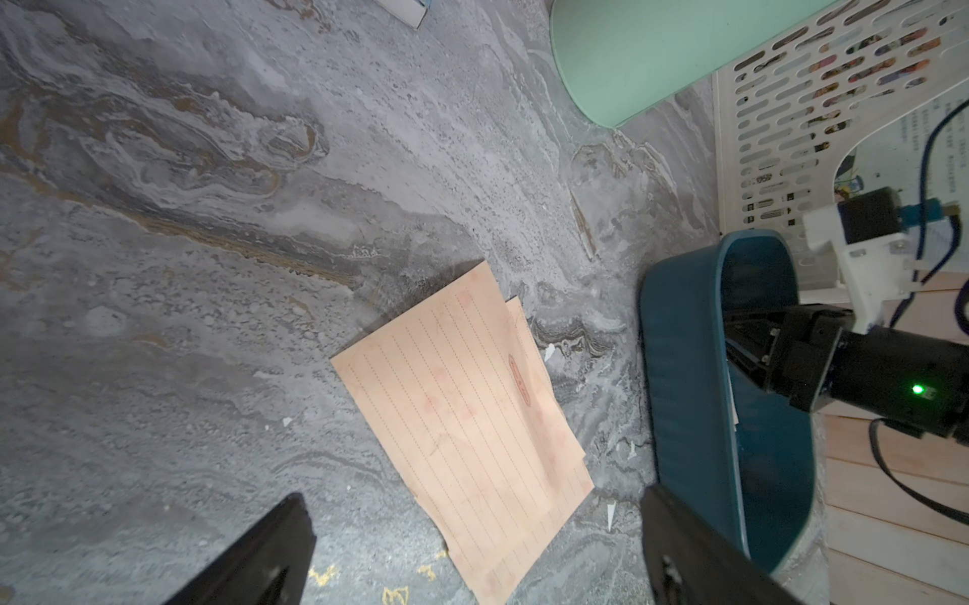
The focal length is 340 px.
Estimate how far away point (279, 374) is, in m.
0.147
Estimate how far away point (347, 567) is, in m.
0.157
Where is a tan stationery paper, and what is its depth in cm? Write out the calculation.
Position in the image: (445, 376)
Edges: (407, 484), (553, 395)
Apparent span = √((553 − 407)² + (484 − 395)²) = 171 px
True span ≈ 10.3 cm
Distance = focal length × true span ÷ apparent span = 340 × 10.3 ÷ 171 = 20.5 cm
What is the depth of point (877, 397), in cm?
21.8
